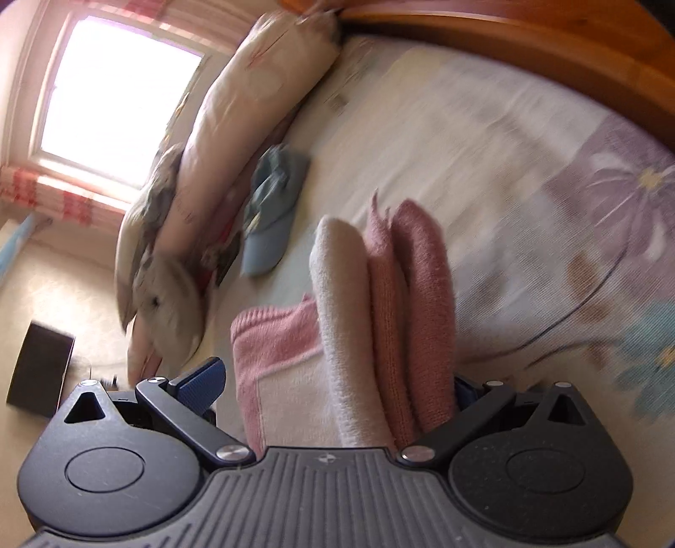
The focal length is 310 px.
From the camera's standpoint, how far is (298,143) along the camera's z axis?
0.608 meters

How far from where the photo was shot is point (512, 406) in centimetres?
7.5

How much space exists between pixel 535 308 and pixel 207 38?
231.9 cm

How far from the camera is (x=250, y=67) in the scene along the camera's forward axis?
58.8 cm

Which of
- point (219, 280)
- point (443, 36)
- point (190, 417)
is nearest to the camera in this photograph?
point (190, 417)

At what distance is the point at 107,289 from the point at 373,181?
2862mm

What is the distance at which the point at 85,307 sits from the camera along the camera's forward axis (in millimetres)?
2099

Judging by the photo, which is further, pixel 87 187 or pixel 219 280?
pixel 87 187

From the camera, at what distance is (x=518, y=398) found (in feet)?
0.255

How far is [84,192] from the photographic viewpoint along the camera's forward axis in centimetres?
203.3

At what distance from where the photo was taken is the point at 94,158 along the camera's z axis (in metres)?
2.050

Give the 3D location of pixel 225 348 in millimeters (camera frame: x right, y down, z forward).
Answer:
(-215, 123, 627)

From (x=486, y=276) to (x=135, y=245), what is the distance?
107.4cm

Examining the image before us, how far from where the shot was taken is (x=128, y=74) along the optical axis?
1.630 metres

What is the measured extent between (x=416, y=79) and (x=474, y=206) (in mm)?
241

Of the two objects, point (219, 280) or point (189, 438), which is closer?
point (189, 438)

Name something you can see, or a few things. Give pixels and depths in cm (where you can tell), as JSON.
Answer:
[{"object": "floral sheet", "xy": [569, 219], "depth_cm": 15.6}, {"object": "dark box", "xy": [40, 375]}, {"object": "window", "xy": [114, 92]}, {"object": "blue cap", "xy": [274, 215], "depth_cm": 52.4}]

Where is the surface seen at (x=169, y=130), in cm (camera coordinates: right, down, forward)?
(-125.5, -126.1, 204.0)
